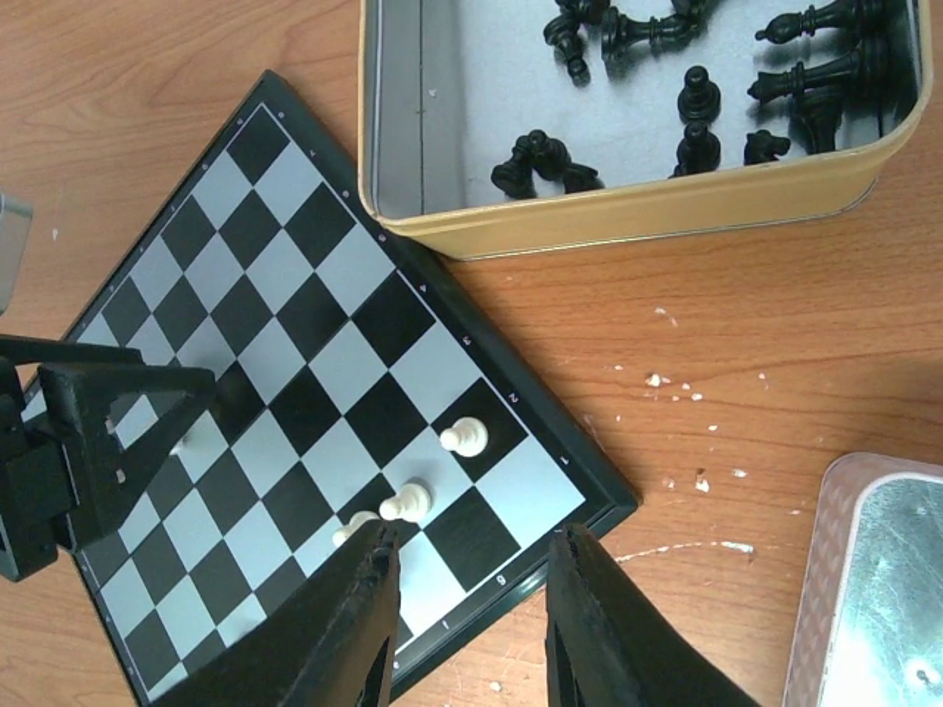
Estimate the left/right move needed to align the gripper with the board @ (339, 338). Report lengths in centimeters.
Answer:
6.5 to the left
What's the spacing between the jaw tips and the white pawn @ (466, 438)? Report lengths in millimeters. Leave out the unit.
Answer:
135
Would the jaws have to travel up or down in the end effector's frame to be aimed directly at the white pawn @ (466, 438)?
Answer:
down
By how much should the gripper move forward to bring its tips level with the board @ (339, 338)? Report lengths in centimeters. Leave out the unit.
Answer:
17.0
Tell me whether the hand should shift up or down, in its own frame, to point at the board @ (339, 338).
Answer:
down
